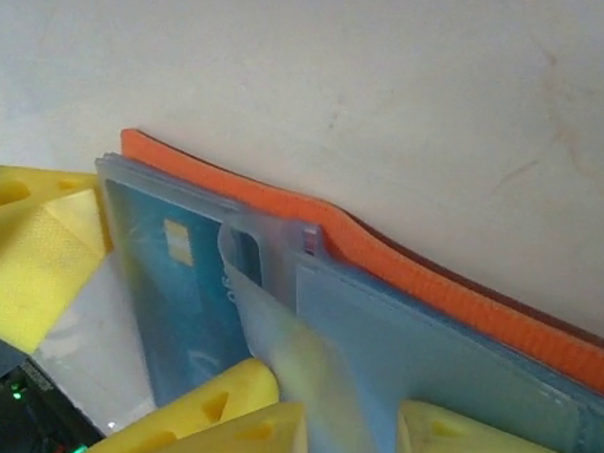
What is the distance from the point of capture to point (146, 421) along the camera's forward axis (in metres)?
0.101

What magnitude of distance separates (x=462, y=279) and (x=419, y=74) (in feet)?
0.110

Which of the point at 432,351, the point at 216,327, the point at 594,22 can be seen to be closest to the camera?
the point at 594,22

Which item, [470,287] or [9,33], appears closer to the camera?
[470,287]

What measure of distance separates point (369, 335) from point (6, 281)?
112 millimetres

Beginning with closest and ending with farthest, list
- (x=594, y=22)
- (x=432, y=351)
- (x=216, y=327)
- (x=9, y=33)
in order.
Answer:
(x=594, y=22)
(x=432, y=351)
(x=216, y=327)
(x=9, y=33)

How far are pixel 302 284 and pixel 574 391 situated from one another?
4.9cm

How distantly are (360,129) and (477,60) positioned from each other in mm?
25

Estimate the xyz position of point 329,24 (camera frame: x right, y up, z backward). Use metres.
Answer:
(0.004, 0.033, -0.088)

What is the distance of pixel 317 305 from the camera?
101mm

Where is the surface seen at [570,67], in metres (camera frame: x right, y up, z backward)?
(0.032, 0.019, -0.063)

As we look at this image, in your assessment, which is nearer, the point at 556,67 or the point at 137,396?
the point at 556,67

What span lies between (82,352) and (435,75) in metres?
0.260

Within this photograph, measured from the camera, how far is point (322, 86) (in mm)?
94

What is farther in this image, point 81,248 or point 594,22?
point 81,248

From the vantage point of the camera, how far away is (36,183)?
0.157 metres

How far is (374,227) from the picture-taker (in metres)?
0.098

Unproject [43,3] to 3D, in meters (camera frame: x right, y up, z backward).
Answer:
(-0.072, 0.063, -0.158)

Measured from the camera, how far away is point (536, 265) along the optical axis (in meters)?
0.077

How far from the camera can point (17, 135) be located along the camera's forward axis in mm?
222

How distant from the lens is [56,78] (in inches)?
6.81

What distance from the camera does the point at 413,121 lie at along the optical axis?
0.083m
